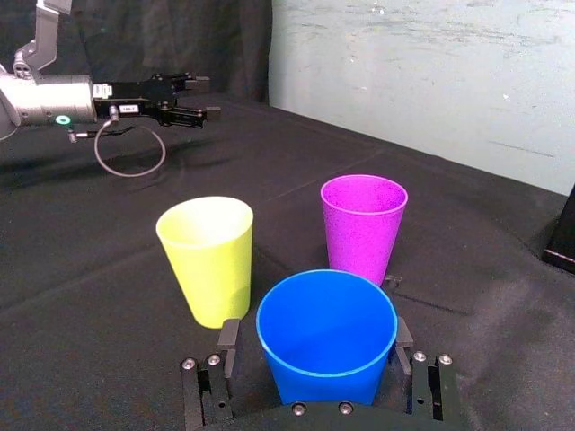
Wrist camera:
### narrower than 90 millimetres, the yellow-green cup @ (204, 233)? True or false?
True

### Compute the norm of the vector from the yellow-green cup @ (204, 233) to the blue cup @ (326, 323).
Roughly 121 millimetres.

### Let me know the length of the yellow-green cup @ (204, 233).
Estimated 93 millimetres.

